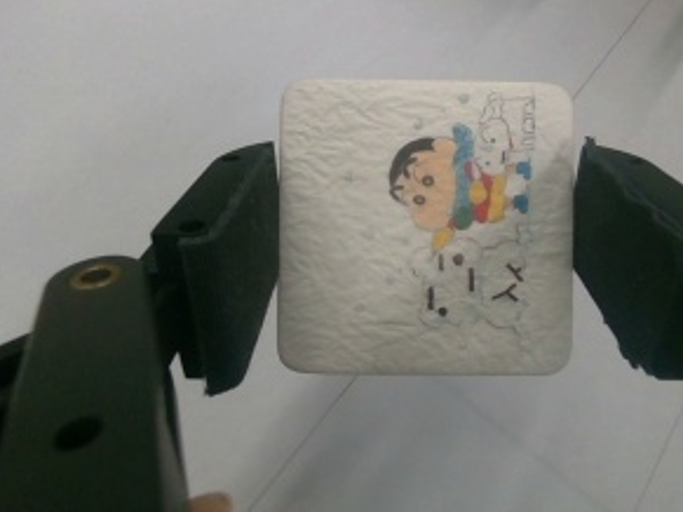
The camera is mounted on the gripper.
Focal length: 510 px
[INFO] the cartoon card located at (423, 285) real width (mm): 51
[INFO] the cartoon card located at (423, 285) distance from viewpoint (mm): 87
